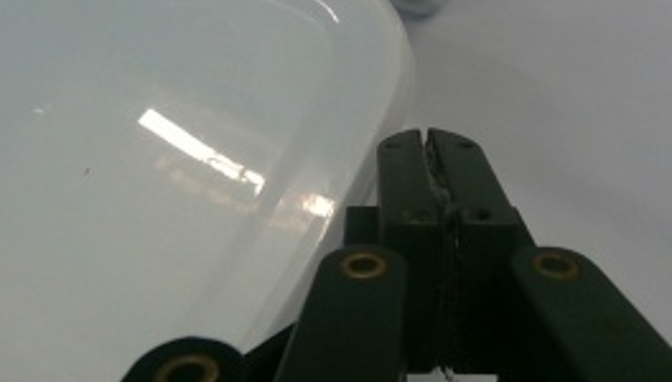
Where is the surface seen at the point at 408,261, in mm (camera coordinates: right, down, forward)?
(10, 10, 79)

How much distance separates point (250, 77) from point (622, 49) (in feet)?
0.409

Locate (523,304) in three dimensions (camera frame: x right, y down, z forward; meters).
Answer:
(0.023, 0.014, 0.066)

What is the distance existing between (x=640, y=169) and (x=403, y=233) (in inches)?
4.49

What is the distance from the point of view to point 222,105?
0.605 feet

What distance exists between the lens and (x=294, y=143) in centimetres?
17.6

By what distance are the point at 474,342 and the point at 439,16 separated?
139mm

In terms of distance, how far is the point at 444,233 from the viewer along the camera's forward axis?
0.259 ft

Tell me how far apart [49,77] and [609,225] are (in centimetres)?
19.1

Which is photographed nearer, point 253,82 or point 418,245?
point 418,245

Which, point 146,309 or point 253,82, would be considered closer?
point 146,309

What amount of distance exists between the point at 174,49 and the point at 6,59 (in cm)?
6.3

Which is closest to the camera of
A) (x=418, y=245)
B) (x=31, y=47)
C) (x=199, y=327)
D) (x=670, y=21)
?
(x=418, y=245)

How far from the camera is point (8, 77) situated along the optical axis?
20.1 cm

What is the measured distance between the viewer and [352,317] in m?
0.062

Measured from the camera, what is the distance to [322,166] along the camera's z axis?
17.0cm

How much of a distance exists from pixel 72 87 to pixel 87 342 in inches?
3.54

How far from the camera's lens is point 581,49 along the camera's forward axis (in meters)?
0.176

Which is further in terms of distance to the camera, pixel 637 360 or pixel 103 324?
pixel 103 324

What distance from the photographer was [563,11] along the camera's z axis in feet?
0.602

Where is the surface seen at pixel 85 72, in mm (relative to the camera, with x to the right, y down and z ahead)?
(-88, -42, 198)

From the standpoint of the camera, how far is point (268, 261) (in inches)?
6.37

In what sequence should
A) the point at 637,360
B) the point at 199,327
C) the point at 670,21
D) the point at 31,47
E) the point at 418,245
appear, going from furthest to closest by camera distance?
the point at 31,47 > the point at 670,21 > the point at 199,327 > the point at 418,245 > the point at 637,360
